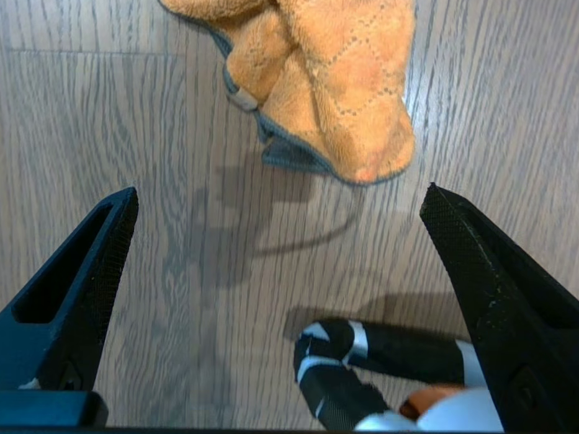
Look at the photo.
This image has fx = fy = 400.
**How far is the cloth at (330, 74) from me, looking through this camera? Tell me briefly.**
About 209 millimeters from the camera.

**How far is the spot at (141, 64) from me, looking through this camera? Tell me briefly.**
About 263 millimeters from the camera.

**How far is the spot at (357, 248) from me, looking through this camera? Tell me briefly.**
About 307 millimeters from the camera.

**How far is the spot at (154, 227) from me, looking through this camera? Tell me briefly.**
About 299 millimeters from the camera.

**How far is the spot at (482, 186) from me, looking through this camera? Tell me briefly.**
About 295 millimeters from the camera.

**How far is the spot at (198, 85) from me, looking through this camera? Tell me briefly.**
About 268 millimeters from the camera.

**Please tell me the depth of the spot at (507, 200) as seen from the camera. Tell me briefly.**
299 millimeters or so.

